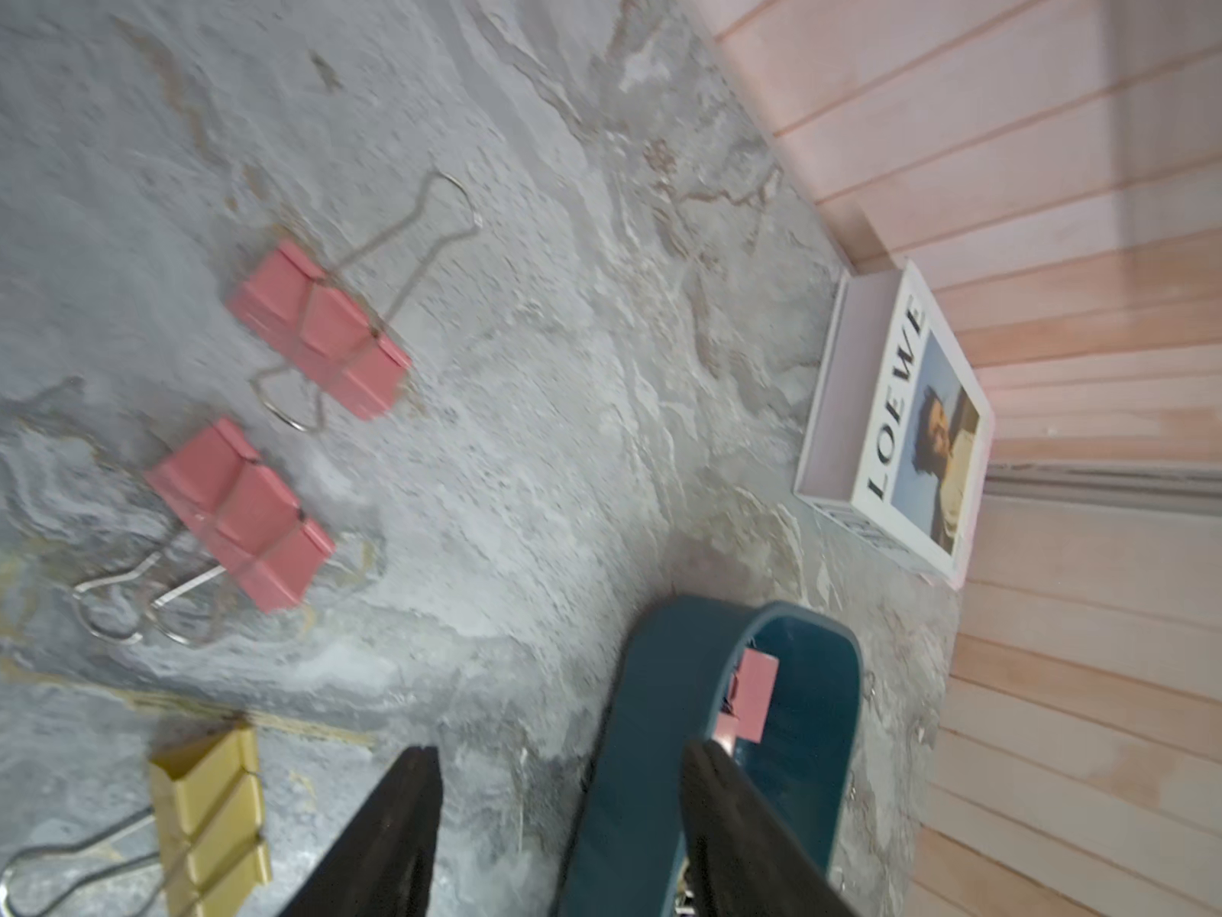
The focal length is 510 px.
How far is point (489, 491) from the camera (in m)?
0.212
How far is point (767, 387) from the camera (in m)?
0.335
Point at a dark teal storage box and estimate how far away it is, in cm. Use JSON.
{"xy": [693, 635], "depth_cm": 23.7}
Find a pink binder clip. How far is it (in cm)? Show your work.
Location: (234, 504)
Edges: (149, 471), (264, 611)
Size in the image = sqrt((264 - 149)**2 + (611 - 471)**2) = 181 px
Actual size ~ 4.8 cm
Depth = focal length * actual size / size in the image = 510 * 4.8 / 181 = 13.5 cm
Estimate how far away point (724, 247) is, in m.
0.296
